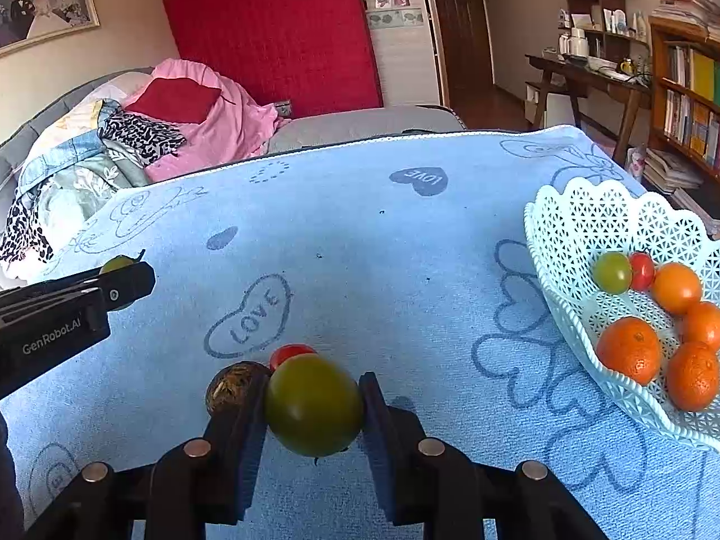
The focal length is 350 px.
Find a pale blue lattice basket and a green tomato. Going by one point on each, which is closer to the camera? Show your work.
Pale blue lattice basket: pixel (572, 226), depth ≈ 18.5 cm
Green tomato: pixel (313, 404), depth ≈ 10.1 cm
Comparison: 10.1 < 18.5
Answer: green tomato
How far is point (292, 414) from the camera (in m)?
0.10
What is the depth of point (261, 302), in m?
0.25
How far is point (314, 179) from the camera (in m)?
0.40
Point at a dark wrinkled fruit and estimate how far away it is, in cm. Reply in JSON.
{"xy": [225, 394], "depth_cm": 17.2}
